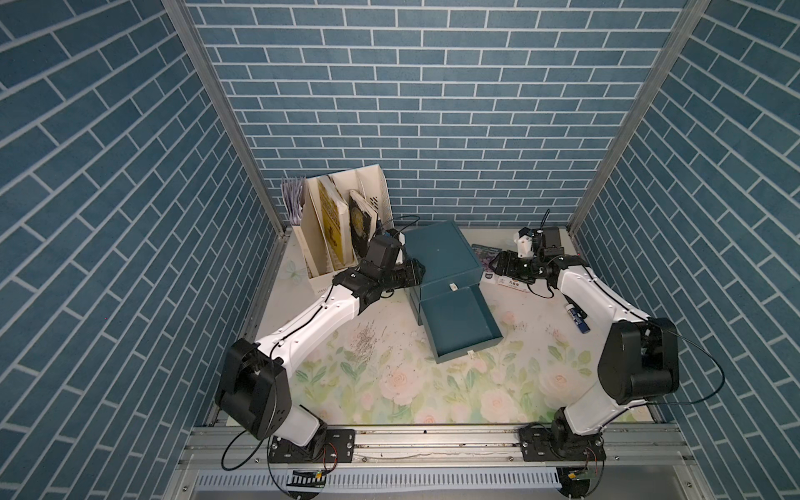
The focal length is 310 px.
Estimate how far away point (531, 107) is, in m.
0.91
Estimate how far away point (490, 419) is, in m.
0.80
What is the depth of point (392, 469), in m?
0.73
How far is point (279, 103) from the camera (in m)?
0.89
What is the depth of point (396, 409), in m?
0.81
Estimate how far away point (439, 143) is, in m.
0.99
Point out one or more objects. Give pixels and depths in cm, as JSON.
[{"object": "aluminium mounting rail", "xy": [442, 447], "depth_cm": 76.8}, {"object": "small blue white tube", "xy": [578, 319], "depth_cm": 96.4}, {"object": "yellow cover book", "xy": [338, 224], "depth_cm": 95.7}, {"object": "purple striped folder", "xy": [293, 188], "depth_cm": 92.5}, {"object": "dark sunflower cover book", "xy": [363, 216], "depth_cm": 100.3}]
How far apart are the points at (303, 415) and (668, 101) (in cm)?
115.9
